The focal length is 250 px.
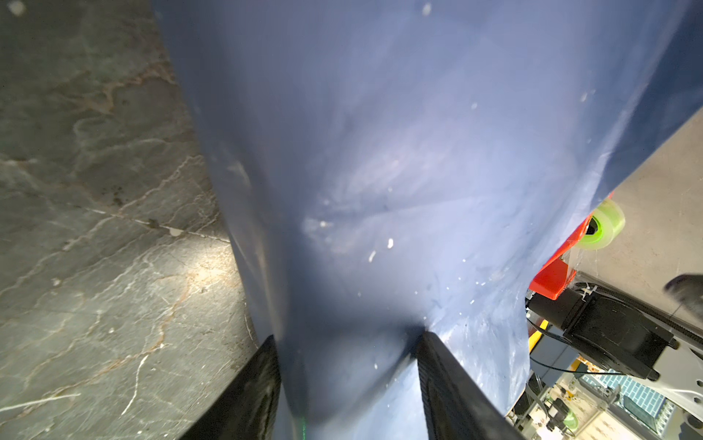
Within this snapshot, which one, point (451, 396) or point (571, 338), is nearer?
point (451, 396)

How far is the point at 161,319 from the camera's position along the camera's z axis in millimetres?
106

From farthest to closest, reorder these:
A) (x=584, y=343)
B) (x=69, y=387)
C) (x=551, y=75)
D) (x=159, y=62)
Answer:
(x=584, y=343)
(x=69, y=387)
(x=159, y=62)
(x=551, y=75)

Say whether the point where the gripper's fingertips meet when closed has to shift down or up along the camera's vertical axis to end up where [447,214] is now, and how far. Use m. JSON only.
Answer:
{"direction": "up", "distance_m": 0.050}

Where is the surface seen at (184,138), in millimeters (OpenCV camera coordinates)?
(-58, -24, 86)

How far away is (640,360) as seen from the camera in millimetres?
297

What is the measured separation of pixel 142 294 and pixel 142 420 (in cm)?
7.0

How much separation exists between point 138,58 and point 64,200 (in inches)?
1.84

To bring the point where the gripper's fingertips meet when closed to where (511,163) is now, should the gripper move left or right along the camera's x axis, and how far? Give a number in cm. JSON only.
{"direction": "right", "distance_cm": 3.8}

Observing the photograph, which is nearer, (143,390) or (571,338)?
(143,390)

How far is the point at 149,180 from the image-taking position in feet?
0.280

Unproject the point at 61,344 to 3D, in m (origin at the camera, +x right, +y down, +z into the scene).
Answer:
(-0.105, 0.046, 0.089)

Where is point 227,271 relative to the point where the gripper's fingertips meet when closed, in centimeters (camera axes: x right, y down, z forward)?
(-5.7, -2.4, 1.9)

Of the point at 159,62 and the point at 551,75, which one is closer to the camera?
the point at 551,75

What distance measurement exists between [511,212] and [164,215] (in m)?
0.116

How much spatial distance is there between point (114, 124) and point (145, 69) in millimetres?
19

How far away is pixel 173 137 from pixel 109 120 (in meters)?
0.016

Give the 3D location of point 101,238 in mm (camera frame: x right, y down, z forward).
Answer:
(-85, 9, 84)

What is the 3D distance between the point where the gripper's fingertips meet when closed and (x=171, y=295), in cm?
7.8

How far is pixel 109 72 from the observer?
2.78 inches

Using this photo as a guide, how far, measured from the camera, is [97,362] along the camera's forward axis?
9.8cm

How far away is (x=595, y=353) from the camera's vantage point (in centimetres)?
33.3

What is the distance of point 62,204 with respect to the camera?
0.248ft

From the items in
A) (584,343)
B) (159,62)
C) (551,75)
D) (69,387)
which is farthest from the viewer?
(584,343)

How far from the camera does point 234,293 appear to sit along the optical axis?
4.73 inches

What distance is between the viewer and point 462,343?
0.101 m

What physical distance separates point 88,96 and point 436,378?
0.129m
